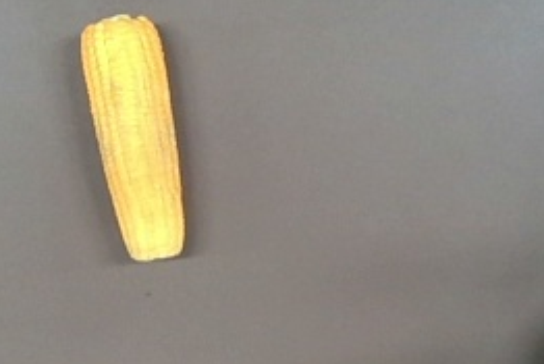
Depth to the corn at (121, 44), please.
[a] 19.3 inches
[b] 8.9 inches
a
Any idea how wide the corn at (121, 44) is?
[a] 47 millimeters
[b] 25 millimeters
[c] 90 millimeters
a
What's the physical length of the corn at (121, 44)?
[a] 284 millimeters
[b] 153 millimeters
b
